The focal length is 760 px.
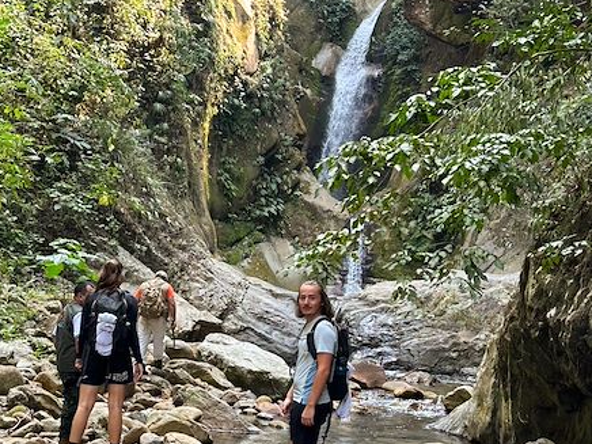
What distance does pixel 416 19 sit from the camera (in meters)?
28.8

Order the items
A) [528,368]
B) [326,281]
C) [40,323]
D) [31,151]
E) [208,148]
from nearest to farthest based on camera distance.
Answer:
[326,281] → [528,368] → [40,323] → [31,151] → [208,148]

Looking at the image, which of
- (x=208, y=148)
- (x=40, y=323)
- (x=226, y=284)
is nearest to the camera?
(x=40, y=323)

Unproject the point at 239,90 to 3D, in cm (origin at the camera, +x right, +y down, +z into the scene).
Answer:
(-185, -428, 2470)

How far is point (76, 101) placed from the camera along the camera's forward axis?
15281 mm

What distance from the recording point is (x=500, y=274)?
20.7 metres

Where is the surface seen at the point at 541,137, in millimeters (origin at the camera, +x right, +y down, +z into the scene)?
(1872, -642, 5928)

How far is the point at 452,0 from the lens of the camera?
88.7 ft

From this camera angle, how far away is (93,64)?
48.3 feet

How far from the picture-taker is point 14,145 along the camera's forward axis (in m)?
11.7

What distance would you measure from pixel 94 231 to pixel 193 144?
246 inches

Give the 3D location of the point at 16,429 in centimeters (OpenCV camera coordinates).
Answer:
(-273, 203, 720)

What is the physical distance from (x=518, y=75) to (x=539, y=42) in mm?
288

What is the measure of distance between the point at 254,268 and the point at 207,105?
18.4ft

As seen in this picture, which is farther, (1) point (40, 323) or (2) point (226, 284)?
(2) point (226, 284)

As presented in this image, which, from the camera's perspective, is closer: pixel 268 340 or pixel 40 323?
pixel 40 323

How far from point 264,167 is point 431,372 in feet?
39.6

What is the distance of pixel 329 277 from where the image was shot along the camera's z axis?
6.24m

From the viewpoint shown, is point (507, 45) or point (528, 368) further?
point (528, 368)

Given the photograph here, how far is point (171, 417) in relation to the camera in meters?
8.26

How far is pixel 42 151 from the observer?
14.0 meters

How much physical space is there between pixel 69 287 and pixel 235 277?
5701mm

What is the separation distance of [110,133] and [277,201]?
11.7 m
